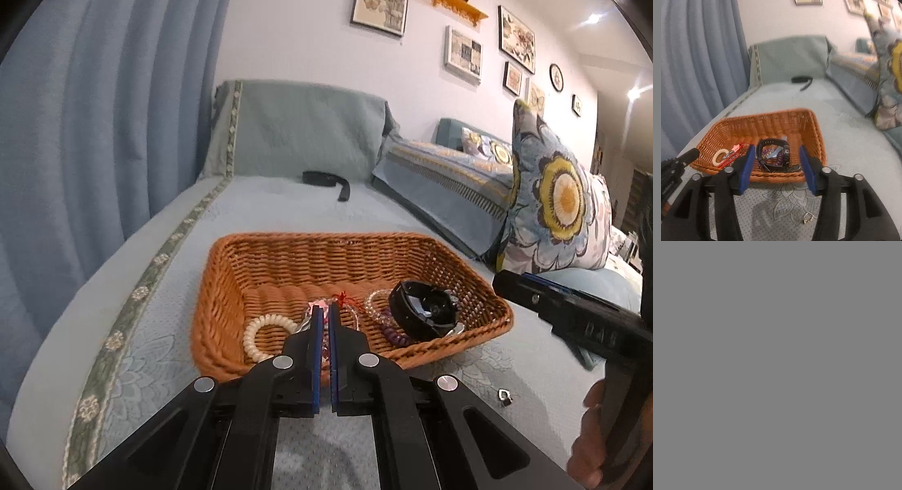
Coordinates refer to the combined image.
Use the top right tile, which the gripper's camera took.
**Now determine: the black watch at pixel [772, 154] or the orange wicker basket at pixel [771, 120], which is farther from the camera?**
the orange wicker basket

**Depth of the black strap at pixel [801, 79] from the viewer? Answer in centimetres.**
about 89.3 centimeters

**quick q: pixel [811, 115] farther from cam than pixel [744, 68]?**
no

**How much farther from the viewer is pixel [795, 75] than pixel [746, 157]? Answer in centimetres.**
about 87.4 centimeters

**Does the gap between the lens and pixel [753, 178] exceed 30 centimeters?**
no

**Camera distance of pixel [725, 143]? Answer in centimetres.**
about 30.6 centimeters

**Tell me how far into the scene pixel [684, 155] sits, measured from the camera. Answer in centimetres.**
about 12.7 centimeters

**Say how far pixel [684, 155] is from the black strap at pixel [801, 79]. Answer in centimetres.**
about 91.8 centimeters

